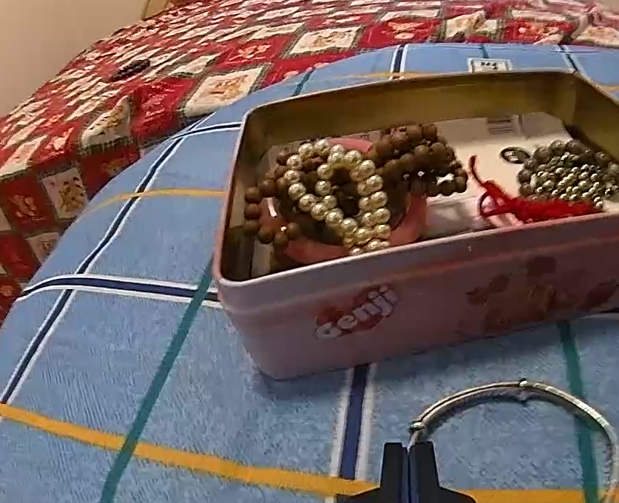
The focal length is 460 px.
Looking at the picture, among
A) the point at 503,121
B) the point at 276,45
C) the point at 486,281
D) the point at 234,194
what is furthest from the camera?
the point at 276,45

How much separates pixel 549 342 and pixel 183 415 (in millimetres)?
137

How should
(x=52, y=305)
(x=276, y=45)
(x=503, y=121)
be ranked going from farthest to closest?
(x=276, y=45) → (x=503, y=121) → (x=52, y=305)

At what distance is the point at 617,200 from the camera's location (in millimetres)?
193

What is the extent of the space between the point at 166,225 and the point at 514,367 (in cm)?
19.3

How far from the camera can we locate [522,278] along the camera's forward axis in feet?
0.45

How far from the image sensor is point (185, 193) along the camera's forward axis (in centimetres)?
27.1

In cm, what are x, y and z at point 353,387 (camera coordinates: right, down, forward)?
(1.5, 4.7, 15.3)

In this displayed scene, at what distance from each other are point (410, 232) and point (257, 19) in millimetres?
829

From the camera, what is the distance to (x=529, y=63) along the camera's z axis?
1.142ft

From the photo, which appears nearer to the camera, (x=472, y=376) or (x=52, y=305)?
(x=472, y=376)

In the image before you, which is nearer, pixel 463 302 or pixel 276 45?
pixel 463 302

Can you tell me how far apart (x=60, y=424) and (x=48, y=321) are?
71 mm

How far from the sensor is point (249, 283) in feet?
0.45

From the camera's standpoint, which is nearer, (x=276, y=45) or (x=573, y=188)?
(x=573, y=188)

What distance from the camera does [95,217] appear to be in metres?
0.28

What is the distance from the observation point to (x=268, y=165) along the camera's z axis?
26.2 cm

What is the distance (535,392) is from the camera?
134 millimetres

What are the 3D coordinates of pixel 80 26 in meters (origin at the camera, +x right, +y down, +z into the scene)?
(-1.431, -1.404, 2.267)

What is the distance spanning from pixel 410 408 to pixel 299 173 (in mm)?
103

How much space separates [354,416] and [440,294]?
0.05m

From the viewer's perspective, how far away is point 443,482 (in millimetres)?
118

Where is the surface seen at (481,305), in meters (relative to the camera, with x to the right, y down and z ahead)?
(0.058, 0.018, 0.145)
